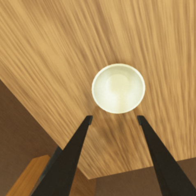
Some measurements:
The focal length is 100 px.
Question: Per the end effector's camera, does it need to go up or down to point at the bowl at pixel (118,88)?
Answer: Up.

Question: What's the range from the camera to the bowl (cm)?
Answer: 20.8cm.

Question: How far to the side of the end effector does the bowl lie (cm)?
Answer: 0.7cm to the right.

